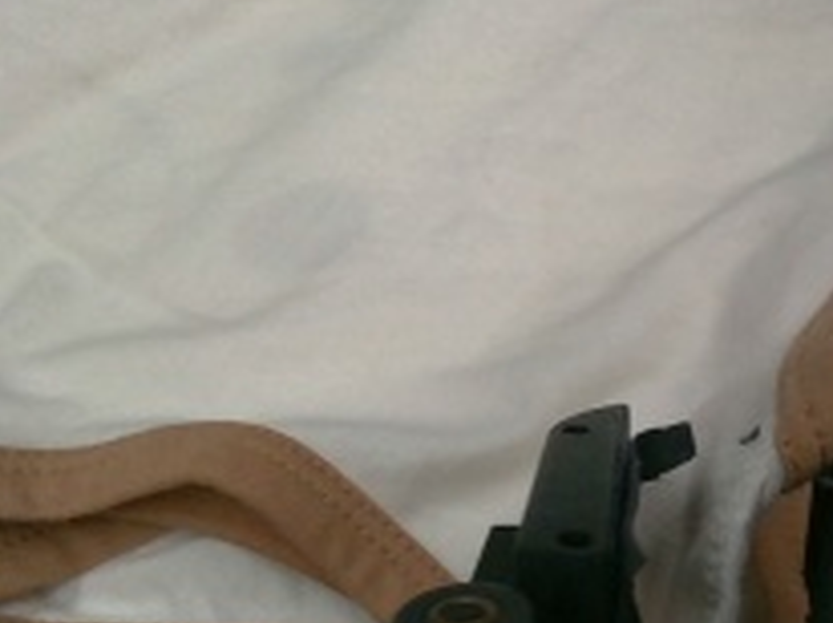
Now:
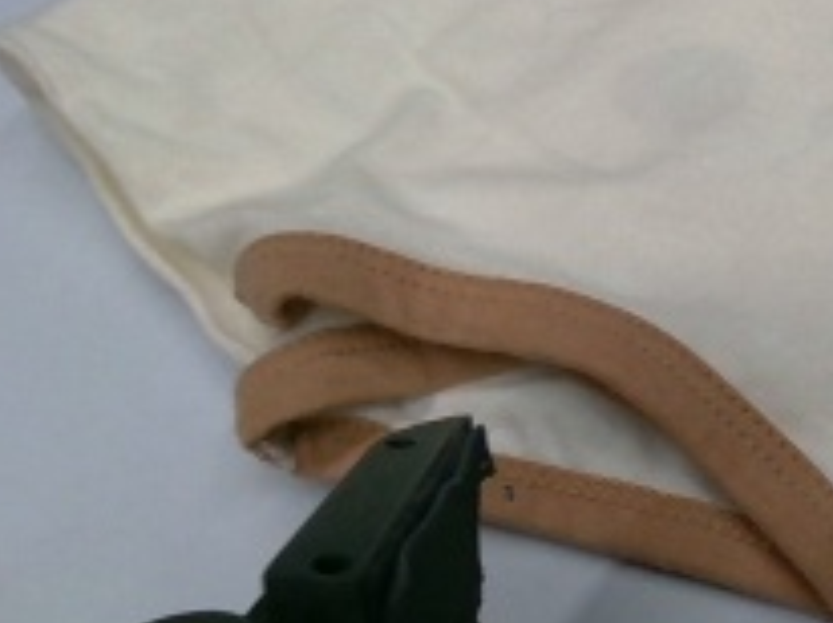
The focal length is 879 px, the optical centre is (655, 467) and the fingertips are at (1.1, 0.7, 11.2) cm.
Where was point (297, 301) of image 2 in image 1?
out of view
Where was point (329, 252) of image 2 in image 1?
out of view
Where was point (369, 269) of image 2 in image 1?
out of view
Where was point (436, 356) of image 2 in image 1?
[75, 537]
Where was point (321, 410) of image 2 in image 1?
out of view
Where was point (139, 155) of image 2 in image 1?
out of view
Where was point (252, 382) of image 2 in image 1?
out of view
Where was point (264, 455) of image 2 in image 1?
out of view
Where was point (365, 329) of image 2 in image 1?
out of view
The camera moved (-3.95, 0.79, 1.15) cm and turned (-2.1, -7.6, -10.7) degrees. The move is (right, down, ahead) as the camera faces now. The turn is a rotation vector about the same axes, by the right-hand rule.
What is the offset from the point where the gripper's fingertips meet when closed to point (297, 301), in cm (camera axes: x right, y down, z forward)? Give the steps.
Same point in image 1: out of view, so can't triangulate
Depth by eye ≈ 13.0 cm
Right of the camera = (x − centre x) × depth ÷ focal length = (297 − 655) × 13.0 ÷ 879 = -5.3 cm
Down from the camera = (y − centre y) × depth ÷ focal length = (301 − 467) × 13.0 ÷ 879 = -2.5 cm
Offset = (right, down, depth) − fingertips = (-5.3, -2.5, 13.0) − (1.1, 0.7, 11.2) = (-6.4, -3.2, 1.8) cm
Is that point where the fingertips would close? no
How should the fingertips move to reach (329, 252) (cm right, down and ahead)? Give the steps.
Same point in image 1: out of view, so can't triangulate
Depth by eye ≈ 12.7 cm
Right of the camera = (x − centre x) × depth ÷ focal length = (329 − 655) × 12.7 ÷ 879 = -4.7 cm
Down from the camera = (y − centre y) × depth ÷ focal length = (252 − 467) × 12.7 ÷ 879 = -3.1 cm
Offset = (right, down, depth) − fingertips = (-4.7, -3.1, 12.7) − (1.1, 0.7, 11.2) = (-5.8, -3.8, 1.5) cm
Is that point where the fingertips would close? no
